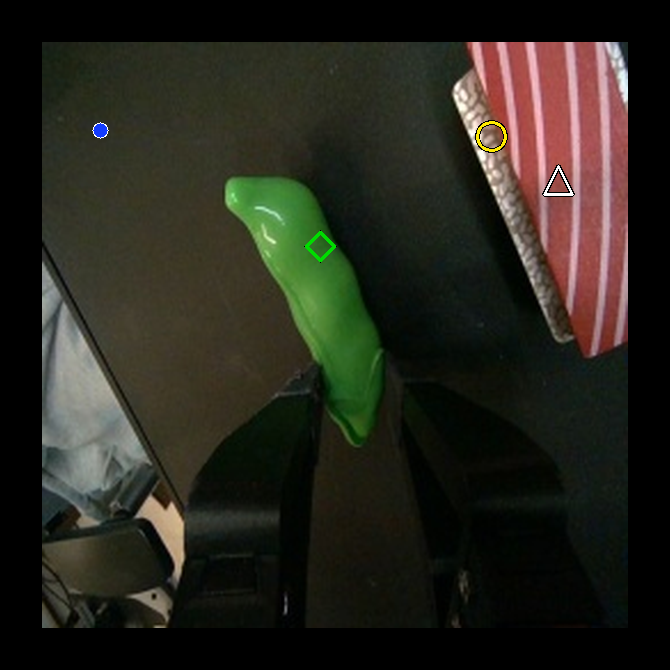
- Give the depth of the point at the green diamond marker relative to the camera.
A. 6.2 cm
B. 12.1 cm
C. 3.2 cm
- B
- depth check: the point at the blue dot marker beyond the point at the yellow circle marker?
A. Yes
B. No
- A
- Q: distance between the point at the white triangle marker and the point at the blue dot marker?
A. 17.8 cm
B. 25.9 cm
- A
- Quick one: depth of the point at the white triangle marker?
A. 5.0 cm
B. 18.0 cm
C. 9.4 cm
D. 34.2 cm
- C
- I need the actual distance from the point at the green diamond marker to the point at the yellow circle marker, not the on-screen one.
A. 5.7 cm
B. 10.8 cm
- A
